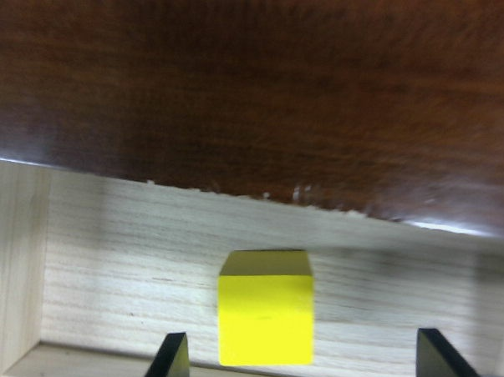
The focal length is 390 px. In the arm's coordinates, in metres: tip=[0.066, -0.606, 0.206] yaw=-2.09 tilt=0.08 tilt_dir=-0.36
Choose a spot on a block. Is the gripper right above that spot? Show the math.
Block: pixel (266, 287)
Spot straight below the gripper: (295, 309)
Error right in the picture ≈ -0.015 m
Error up in the picture ≈ 0.011 m
Picture right, in the arm's axes = (cos(yaw), sin(yaw)) = (cos(-2.09), sin(-2.09)) = (-0.496, -0.868)
Picture up, in the arm's axes = (-sin(yaw), cos(yaw)) = (0.868, -0.496)
Move = error right × picture right + error up × picture up = -0.015 × (-0.496, -0.868) + 0.011 × (0.868, -0.496) = (0.017, 0.008) m
New position = tip + move = (0.066, -0.606) + (0.017, 0.008) = (0.083, -0.598) m
Distance to move = √(0.017² + 0.008²) = 0.019 m
Lined up (within 0.02 m)? 0.019 < 0.02, so yes
